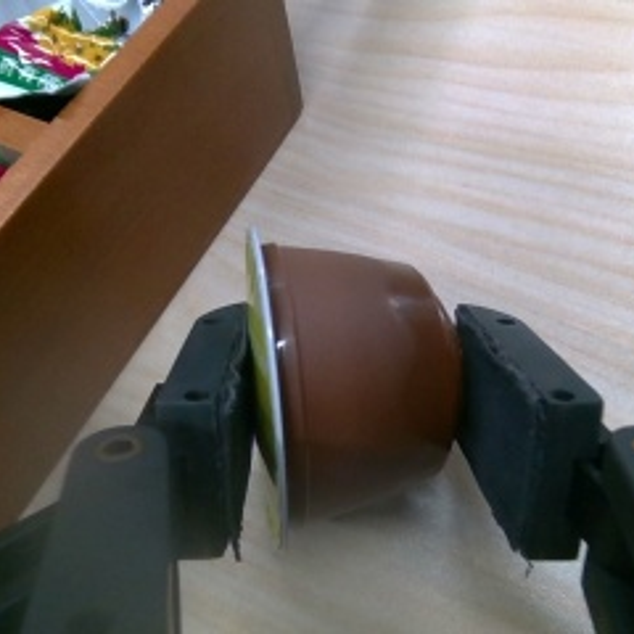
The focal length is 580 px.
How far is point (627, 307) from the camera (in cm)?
12.2
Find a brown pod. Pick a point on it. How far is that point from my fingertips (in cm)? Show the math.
Where the fingertips would meet: pixel (348, 350), depth ≈ 11.2 cm
Brown pod: pixel (368, 347), depth ≈ 8.2 cm
Ahead = object depth - fingertip depth = 8.2 - 11.2 = -3.0 cm
Right of the fingertips ≈ 0.1 cm
Down from the fingertips ≈ -0.2 cm
Straight-line distance = sqrt(ahead^2 + right^2 + down^2) = sqrt((-3.0)^2 + 0.1^2 + (-0.2)^2) = 3.0 cm
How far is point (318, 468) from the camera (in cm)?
7.9
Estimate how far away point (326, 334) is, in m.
0.081
